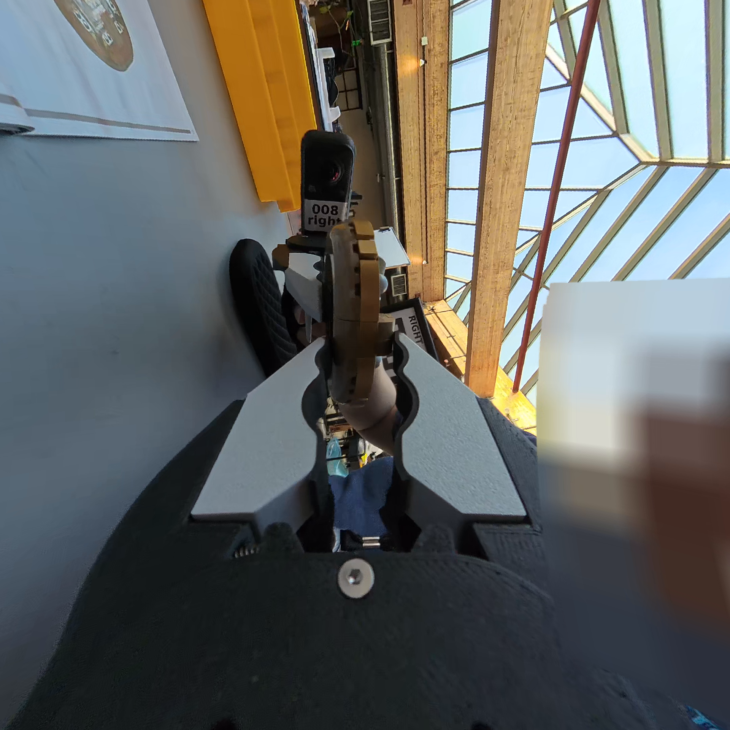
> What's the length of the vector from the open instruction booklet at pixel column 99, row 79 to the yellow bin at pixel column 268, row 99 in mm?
around 313 millimetres
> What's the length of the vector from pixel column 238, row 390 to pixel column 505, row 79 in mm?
around 4931 millimetres
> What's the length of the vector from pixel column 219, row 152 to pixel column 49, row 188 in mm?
around 254 millimetres
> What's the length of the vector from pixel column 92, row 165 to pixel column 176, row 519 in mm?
around 167 millimetres
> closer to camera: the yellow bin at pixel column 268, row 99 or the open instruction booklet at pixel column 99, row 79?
the open instruction booklet
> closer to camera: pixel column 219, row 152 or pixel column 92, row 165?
pixel column 92, row 165
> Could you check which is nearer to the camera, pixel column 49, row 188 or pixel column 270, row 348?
pixel column 49, row 188
